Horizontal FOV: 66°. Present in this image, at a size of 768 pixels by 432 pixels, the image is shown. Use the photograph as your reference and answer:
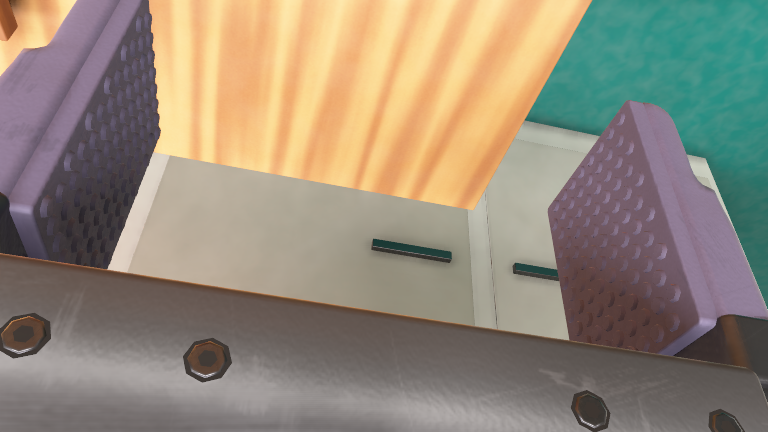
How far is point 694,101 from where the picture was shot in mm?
1627

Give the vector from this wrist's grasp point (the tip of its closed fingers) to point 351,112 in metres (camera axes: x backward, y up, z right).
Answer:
(-0.545, 0.096, -0.036)

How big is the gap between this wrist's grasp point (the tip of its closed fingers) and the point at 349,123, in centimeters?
56.7

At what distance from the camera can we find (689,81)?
1.576 metres

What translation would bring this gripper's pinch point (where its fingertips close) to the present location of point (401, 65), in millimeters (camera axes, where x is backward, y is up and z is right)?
(-492, 136, 19)

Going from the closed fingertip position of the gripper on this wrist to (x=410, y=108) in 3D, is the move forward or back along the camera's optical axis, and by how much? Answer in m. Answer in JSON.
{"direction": "forward", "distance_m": 0.537}

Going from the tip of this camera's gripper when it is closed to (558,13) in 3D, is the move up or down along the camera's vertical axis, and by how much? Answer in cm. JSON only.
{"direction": "up", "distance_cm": 17.2}

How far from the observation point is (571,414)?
2.66 inches

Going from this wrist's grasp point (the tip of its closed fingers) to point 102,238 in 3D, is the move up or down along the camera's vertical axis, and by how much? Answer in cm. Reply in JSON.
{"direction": "down", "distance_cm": 2.5}

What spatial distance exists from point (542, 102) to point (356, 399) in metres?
1.682

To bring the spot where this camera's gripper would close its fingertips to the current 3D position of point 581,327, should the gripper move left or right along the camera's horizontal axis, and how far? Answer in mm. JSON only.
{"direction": "right", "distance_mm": 42}

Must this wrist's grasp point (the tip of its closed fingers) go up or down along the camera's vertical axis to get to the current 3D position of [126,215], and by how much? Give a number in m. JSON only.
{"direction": "down", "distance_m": 0.021}

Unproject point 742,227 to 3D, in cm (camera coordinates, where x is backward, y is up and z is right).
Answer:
(-204.7, -4.0, 123.4)

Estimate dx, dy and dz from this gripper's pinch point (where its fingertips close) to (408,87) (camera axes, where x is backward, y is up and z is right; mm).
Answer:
(-514, 118, 27)

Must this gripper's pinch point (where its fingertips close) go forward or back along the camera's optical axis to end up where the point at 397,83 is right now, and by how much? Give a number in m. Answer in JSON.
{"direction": "forward", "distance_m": 0.511}

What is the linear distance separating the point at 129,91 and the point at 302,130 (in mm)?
602

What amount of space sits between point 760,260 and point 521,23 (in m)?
2.076

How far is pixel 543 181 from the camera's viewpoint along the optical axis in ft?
5.114

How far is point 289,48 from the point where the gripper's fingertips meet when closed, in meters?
0.513

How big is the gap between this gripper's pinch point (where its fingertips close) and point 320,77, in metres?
0.528
